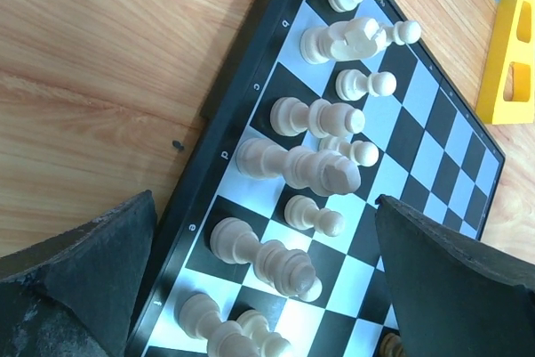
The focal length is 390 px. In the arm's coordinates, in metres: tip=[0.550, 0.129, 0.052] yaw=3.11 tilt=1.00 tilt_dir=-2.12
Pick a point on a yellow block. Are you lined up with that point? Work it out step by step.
Yellow block: at (514, 32)
Spot straight below the gripper: (238, 194)
Error right in the image: about 0.278 m
Error up in the image: about 0.112 m
Image right, in the arm's axes = (cos(yaw), sin(yaw)) = (cos(3.11), sin(3.11)) = (-1.000, 0.032)
Image up, in the arm's axes = (-sin(yaw), cos(yaw)) = (-0.032, -1.000)
Move = error right * image right + error up * image up = 0.278 * (-1.000, 0.032) + 0.112 * (-0.032, -1.000) = (-0.282, -0.103) m
Target = tip + move = (0.550, 0.129) + (-0.282, -0.103) = (0.268, 0.026) m
Length of the move = sqrt((-0.282)^2 + (-0.103)^2) = 0.300 m
Lined up (within 0.02 m)? 0.300 >= 0.02, so no
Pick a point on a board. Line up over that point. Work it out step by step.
Board: at (437, 169)
Spot straight below the gripper: (238, 194)
Error right in the image: about 0.167 m
Error up in the image: about 0.000 m
Image right, in the arm's axes = (cos(yaw), sin(yaw)) = (cos(3.11), sin(3.11)) = (-1.000, 0.032)
Image up, in the arm's axes = (-sin(yaw), cos(yaw)) = (-0.032, -1.000)
Move = error right * image right + error up * image up = 0.167 * (-1.000, 0.032) + 0.000 * (-0.032, -1.000) = (-0.167, 0.005) m
Target = tip + move = (0.550, 0.129) + (-0.167, 0.005) = (0.383, 0.134) m
Length of the move = sqrt((-0.167)^2 + 0.005^2) = 0.167 m
Lined up before the move (within 0.02 m)? 0.167 >= 0.02, so no
